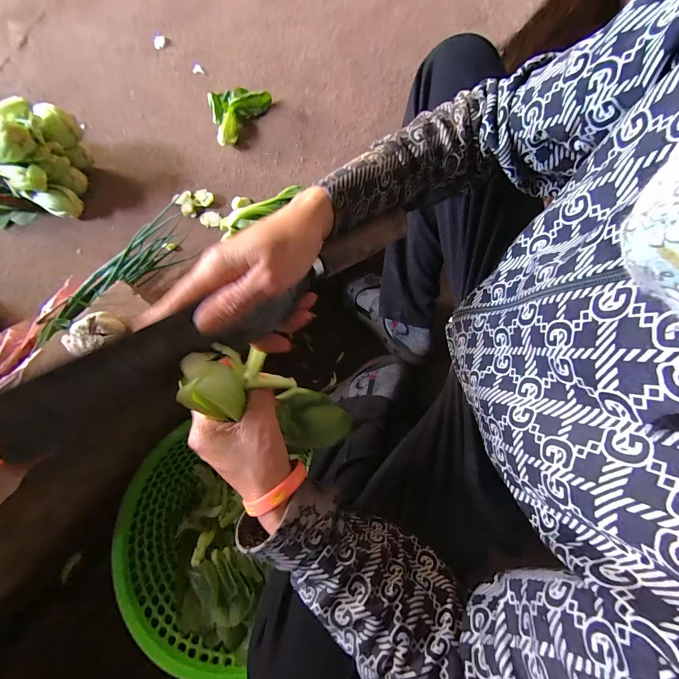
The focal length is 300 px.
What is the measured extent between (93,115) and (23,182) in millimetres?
262

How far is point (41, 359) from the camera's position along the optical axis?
1.268ft

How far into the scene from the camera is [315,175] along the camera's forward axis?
573 millimetres

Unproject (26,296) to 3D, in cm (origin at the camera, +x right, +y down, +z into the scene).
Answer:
(-54.2, -7.4, 52.1)

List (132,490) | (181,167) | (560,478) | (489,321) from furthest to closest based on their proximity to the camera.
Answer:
(181,167)
(132,490)
(489,321)
(560,478)

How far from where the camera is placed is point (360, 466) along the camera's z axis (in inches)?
15.53

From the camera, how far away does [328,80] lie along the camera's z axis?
63.4cm

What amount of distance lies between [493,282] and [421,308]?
254 millimetres

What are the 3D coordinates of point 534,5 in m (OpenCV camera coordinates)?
(0.422, -0.723, 0.651)

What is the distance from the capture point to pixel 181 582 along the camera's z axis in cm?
50.7

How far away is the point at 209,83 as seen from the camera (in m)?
0.65

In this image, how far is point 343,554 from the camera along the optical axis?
0.785 feet

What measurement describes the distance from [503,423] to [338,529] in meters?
0.16

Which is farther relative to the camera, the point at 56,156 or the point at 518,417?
the point at 56,156

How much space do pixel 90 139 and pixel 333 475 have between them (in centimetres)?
79.1

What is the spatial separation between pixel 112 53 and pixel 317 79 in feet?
1.54

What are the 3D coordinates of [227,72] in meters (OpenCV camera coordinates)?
(-0.239, -0.569, 0.643)

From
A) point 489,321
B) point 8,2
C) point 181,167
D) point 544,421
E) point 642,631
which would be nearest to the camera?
point 642,631

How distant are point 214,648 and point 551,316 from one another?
0.62 m

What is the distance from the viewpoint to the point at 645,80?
0.17 m

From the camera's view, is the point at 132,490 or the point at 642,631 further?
the point at 132,490

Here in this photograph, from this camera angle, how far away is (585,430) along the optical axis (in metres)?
0.17

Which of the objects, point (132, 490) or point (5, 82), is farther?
point (5, 82)
